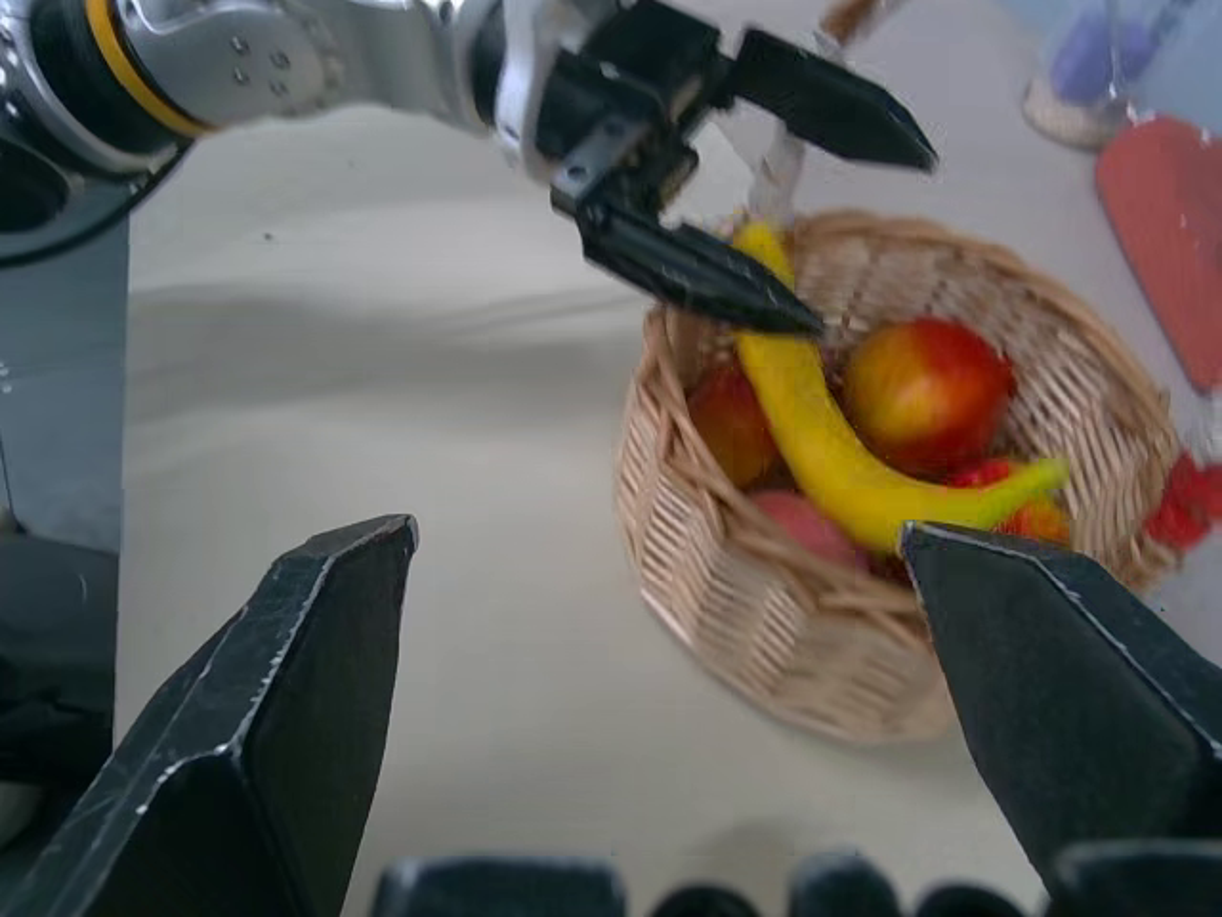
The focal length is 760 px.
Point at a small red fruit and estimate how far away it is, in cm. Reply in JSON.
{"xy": [722, 405], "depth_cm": 31.8}
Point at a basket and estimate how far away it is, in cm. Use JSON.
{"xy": [821, 640], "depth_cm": 23.9}
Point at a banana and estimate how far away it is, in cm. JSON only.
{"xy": [846, 482], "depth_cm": 27.1}
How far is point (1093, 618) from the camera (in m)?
0.068
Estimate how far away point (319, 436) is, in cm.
34.6
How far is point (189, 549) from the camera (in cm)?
30.7
